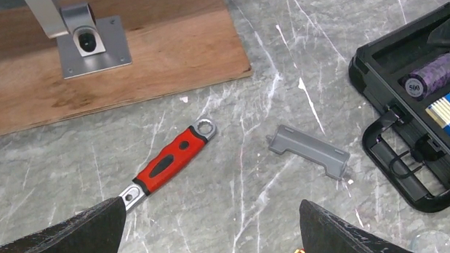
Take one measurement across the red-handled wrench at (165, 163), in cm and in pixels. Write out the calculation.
Actual span ≈ 3.3 cm
Edge pixels: (158, 156), (176, 173)
Span in pixels = √((176 - 158)² + (173 - 156)²) = 25 px
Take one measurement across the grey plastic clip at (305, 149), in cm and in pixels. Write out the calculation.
Actual span ≈ 10.4 cm
Edge pixels: (274, 136), (345, 167)
Span in pixels = √((345 - 274)² + (167 - 136)²) = 77 px
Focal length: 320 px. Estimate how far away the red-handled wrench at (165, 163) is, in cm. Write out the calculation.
Distance = focal length · actual span / span in pixels = 320 · 3.3 / 25 = 42.2 cm
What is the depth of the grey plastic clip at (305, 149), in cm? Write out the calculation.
Distance = focal length · actual span / span in pixels = 320 · 10.4 / 77 = 43.2 cm
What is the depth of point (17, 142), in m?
0.426
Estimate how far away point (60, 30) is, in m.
0.415
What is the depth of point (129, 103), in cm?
45.0
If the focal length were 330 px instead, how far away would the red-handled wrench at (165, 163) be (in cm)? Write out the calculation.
Distance = focal length · actual span / span in pixels = 330 · 3.3 / 25 = 43.6 cm
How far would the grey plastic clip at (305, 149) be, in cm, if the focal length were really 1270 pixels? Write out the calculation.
Distance = focal length · actual span / span in pixels = 1270 · 10.4 / 77 = 171.5 cm
